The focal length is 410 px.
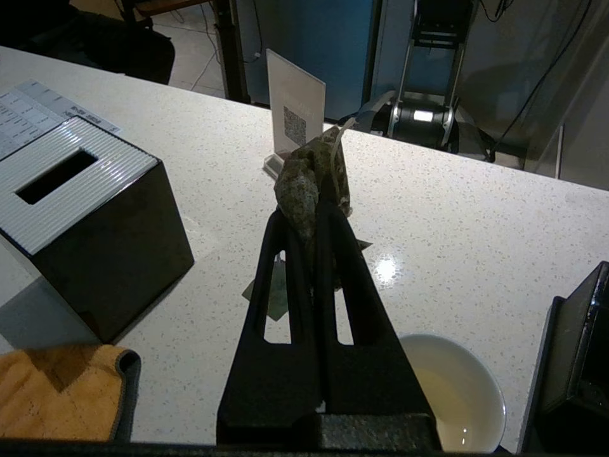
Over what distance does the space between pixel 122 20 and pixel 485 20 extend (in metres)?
1.23

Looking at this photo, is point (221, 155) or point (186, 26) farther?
point (186, 26)

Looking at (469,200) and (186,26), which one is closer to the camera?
(469,200)

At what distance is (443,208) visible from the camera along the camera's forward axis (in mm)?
520

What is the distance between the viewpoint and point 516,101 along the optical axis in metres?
1.64

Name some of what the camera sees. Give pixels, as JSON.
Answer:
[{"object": "tea bag", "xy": [304, 183]}]

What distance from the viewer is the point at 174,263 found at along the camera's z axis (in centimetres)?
43.4

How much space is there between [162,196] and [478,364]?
0.965 feet

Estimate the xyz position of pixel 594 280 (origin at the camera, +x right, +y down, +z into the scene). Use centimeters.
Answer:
(23.6, 4.3, 34.9)

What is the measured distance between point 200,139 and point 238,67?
100.9 centimetres

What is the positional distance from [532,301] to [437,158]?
230mm

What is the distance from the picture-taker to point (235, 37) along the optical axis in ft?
4.65

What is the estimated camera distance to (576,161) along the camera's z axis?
102.3 cm

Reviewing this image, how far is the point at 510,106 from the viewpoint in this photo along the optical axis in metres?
1.67

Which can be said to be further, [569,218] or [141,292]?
[569,218]

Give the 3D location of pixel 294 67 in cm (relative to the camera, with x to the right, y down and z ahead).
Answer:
(-1.2, -17.2, 43.8)

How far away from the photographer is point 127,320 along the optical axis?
0.41 metres

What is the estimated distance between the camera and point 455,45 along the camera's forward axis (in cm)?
112.4
